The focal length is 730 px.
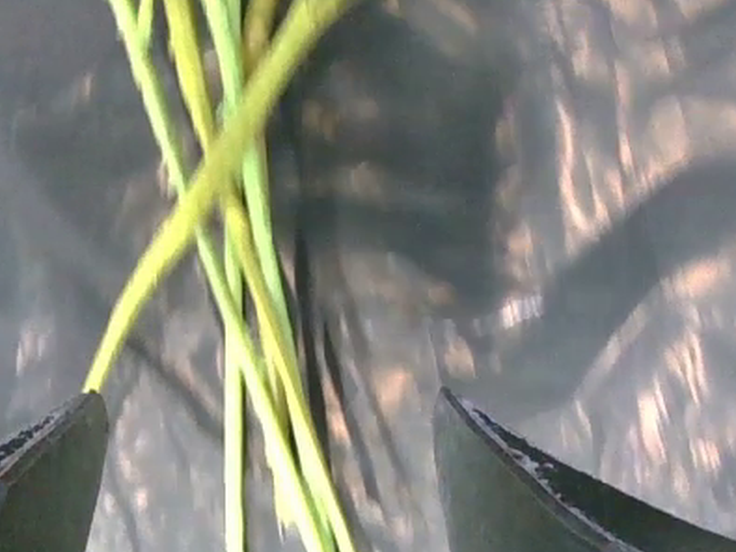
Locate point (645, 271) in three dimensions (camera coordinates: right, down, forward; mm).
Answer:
(67, -1, 187)

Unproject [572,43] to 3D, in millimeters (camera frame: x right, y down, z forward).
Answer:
(47, -53, 177)

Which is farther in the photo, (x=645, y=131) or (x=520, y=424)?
(x=520, y=424)

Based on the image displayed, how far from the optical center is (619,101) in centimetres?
17.8

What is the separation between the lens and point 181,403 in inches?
8.55

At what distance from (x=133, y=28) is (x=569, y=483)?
0.458 ft

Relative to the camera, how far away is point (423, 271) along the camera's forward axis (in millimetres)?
195

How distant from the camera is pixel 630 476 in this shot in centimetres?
20.0

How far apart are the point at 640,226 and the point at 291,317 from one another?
0.092 metres

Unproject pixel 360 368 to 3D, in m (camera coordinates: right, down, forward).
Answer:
(-0.002, 0.026, 0.204)

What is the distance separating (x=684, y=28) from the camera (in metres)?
0.173

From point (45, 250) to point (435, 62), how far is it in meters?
0.124

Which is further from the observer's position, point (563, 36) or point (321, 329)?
point (321, 329)

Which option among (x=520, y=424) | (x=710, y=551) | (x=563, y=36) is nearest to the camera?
(x=710, y=551)

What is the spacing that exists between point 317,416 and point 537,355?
0.209ft

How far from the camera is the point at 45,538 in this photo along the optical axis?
0.338 feet

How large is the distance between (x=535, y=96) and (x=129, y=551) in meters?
0.189

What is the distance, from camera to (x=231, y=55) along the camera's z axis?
0.174 meters

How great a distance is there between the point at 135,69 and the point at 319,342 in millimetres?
86

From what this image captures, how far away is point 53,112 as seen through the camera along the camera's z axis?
199 mm

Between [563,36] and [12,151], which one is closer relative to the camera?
[563,36]

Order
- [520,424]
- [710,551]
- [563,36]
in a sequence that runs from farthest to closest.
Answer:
[520,424] > [563,36] > [710,551]

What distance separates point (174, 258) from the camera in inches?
8.01
